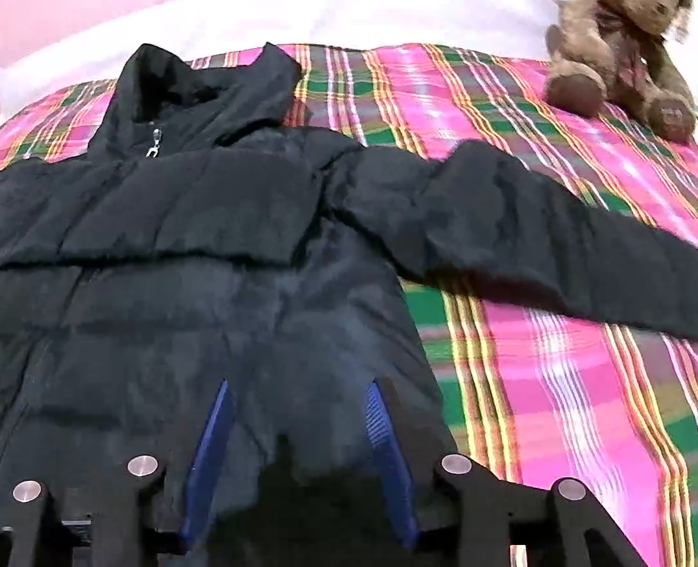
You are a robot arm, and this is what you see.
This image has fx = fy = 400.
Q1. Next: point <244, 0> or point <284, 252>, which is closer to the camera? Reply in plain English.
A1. When point <244, 0> and point <284, 252> are compared by distance to the camera, the closer is point <284, 252>.

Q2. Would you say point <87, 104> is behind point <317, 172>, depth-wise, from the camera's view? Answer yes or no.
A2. yes

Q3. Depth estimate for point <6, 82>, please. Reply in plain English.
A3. Seen from the camera, point <6, 82> lies at a depth of 26.2 inches.

